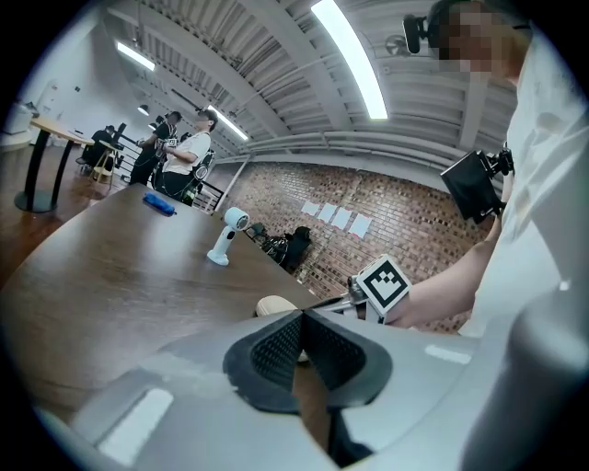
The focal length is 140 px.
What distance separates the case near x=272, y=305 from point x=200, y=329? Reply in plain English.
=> My estimate is 15 centimeters.
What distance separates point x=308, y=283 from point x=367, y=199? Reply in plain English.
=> My estimate is 140 centimeters.
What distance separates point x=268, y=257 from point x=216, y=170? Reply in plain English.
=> My estimate is 581 centimeters.
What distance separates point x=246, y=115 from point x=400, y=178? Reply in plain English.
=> My estimate is 380 centimeters.
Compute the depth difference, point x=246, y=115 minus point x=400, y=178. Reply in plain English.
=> 122 centimeters behind.
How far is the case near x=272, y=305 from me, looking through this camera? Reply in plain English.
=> Roughly 28 centimeters.
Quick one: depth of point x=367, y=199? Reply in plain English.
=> The depth is 174 centimeters.
